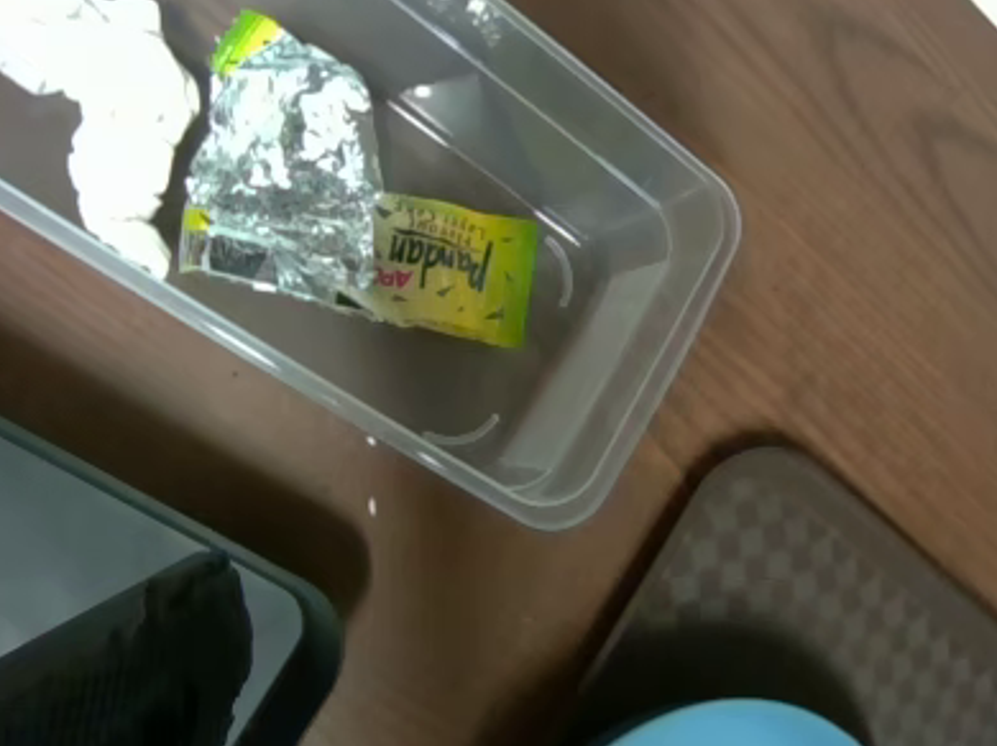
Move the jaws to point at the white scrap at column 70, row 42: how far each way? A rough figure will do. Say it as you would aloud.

Left by eighteen centimetres, then up by three centimetres

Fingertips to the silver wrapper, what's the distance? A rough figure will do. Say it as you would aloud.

Twenty-four centimetres

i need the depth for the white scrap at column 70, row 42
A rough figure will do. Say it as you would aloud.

Twenty-six centimetres

